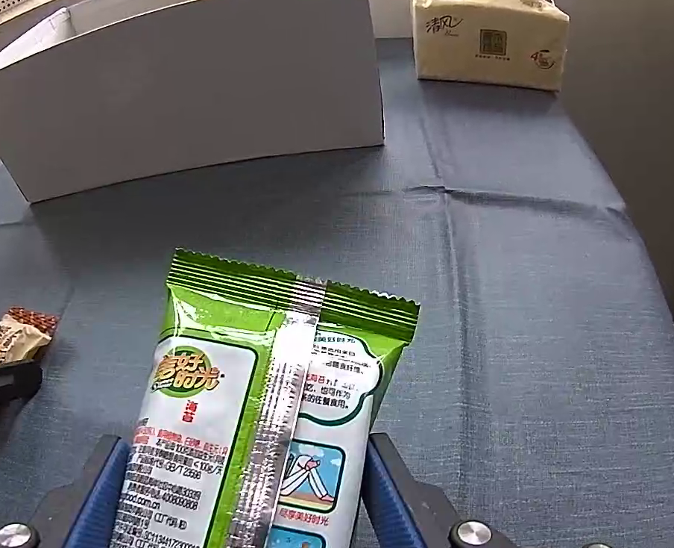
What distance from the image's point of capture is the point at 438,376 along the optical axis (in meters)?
0.19

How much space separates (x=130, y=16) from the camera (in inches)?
15.22

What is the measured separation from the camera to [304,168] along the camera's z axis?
298 millimetres

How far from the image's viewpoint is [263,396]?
4.18 inches

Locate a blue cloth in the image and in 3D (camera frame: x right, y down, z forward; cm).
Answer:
(508, 273), at (8.9, -0.2, 22.4)

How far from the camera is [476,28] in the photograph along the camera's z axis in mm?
333

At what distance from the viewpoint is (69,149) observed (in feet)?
0.93

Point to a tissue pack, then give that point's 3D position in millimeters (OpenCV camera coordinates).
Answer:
(489, 34), at (137, -200, 335)

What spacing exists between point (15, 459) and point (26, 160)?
232mm

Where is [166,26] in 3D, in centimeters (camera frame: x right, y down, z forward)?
(-9.2, -15.1, 23.2)

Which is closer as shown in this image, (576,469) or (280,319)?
(280,319)

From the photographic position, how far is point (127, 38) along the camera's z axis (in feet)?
0.77

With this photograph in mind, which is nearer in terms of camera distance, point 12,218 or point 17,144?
point 17,144

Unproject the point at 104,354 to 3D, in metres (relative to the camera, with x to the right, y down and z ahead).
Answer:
(-0.116, 0.039, 0.206)

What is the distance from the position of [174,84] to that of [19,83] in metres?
0.11

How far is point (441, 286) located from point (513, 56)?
0.25 m

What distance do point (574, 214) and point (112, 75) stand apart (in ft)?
0.97

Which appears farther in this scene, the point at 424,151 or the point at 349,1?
the point at 424,151

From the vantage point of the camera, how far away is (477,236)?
0.24 m
